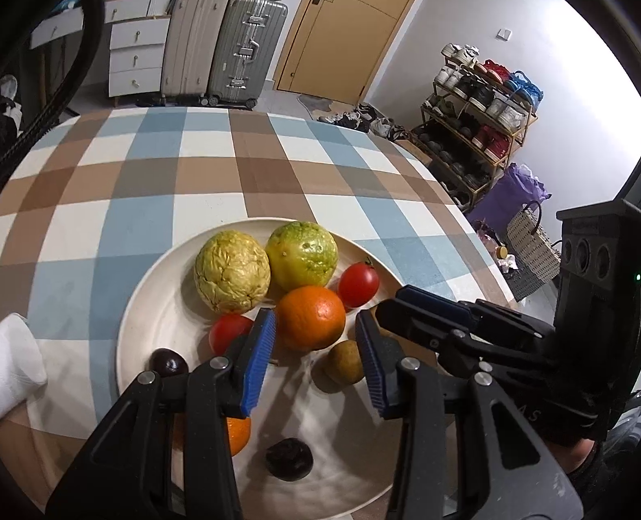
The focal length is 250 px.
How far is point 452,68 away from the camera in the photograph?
111.3 cm

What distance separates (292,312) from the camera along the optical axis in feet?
0.430

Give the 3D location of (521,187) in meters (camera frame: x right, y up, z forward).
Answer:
(1.057, 0.369, 0.964)

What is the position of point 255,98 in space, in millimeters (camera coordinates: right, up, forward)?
(-402, 1003, 1297)

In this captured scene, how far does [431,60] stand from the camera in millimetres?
1460

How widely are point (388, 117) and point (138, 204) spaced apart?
2.366 metres

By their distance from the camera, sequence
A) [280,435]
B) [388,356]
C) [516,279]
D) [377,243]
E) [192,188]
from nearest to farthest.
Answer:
[388,356]
[280,435]
[192,188]
[377,243]
[516,279]

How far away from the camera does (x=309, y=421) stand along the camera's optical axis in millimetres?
135

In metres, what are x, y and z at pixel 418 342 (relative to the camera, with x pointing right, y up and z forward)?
(0.052, -0.044, 0.120)

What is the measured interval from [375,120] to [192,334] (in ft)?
7.211

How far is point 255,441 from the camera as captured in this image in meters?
0.115

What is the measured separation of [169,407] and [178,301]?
9.3 cm

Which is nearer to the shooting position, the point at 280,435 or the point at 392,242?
the point at 280,435

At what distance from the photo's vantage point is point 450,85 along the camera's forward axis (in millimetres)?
1132

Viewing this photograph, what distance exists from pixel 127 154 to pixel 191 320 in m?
0.217

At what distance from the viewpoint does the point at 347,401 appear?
149 millimetres

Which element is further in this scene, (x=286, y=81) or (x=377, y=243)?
(x=286, y=81)

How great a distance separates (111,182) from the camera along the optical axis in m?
0.176

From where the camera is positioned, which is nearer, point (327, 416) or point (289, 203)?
point (327, 416)

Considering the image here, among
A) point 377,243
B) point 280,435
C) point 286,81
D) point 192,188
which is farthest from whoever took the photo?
point 286,81

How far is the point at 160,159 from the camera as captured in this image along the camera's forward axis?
0.714 ft

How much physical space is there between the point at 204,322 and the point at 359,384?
11.2 centimetres

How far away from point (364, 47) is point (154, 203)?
244.8 centimetres
